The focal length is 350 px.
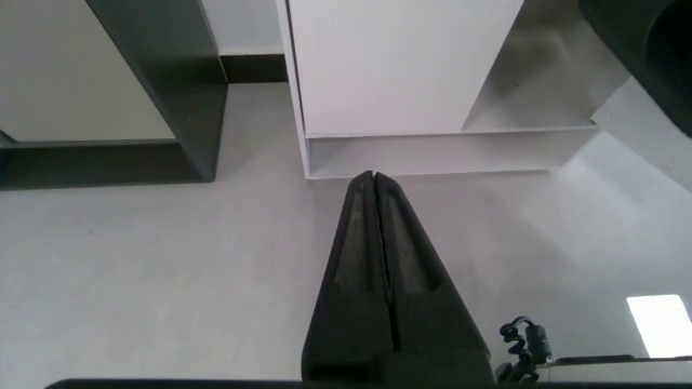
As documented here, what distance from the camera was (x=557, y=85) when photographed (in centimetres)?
47.0

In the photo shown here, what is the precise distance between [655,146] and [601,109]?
70mm

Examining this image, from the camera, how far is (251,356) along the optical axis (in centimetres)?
42.3

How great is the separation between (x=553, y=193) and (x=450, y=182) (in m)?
0.156

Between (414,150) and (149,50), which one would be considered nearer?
(149,50)

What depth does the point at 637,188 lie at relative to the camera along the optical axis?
1.795ft

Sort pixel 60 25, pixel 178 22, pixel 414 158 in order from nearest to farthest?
pixel 60 25, pixel 178 22, pixel 414 158

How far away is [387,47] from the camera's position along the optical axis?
325 millimetres

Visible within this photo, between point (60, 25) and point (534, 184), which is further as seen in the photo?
point (534, 184)

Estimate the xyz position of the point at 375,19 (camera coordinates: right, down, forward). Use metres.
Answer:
(0.025, -0.154, 0.301)

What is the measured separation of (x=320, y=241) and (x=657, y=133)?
41.9 cm

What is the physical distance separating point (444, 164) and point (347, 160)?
0.145 meters

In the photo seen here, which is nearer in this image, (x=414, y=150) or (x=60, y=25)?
(x=60, y=25)

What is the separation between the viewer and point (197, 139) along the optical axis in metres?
0.464

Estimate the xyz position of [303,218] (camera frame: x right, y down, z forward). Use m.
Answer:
(-0.061, 0.025, 0.505)

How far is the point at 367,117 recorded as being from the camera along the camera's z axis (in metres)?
0.407

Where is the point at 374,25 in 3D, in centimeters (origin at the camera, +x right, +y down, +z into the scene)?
(2.4, -15.1, 30.5)

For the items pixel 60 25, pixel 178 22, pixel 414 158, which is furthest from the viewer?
pixel 414 158

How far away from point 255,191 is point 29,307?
311 mm

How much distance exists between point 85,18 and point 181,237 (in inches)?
11.16

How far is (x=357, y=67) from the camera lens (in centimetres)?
34.3

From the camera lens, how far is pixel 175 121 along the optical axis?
39.9 centimetres

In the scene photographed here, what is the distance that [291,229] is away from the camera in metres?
0.497
